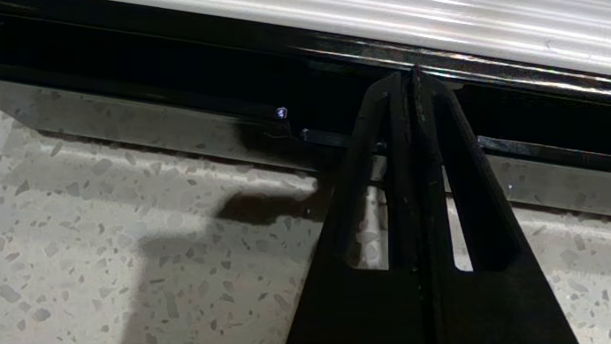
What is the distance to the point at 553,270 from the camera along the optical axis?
175mm

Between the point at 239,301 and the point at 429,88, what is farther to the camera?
the point at 239,301

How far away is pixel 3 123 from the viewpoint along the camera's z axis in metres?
0.20

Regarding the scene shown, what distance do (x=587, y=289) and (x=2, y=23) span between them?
176mm

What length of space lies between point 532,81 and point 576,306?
0.09 metres

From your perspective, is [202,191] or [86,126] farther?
[202,191]

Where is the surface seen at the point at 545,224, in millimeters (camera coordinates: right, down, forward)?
(76, 17, 179)

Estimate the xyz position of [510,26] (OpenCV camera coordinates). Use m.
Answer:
(0.047, -0.034, 0.126)

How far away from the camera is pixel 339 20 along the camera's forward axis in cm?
12.8

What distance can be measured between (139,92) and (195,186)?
0.06 metres

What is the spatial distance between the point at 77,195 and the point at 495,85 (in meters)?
0.13

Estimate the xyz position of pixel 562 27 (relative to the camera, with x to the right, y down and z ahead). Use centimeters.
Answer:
(5.9, -3.3, 12.5)

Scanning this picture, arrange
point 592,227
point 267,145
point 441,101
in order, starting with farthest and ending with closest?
point 592,227
point 267,145
point 441,101

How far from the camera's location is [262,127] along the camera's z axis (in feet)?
0.46

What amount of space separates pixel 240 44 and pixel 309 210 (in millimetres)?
72

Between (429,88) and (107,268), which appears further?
(107,268)

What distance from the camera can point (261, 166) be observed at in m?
0.19

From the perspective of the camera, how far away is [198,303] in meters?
0.18

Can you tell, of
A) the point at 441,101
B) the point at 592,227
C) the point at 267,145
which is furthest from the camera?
the point at 592,227

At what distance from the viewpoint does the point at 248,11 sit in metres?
0.13

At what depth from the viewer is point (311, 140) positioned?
147 millimetres

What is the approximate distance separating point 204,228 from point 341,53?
83mm

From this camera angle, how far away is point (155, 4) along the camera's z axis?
13.2cm
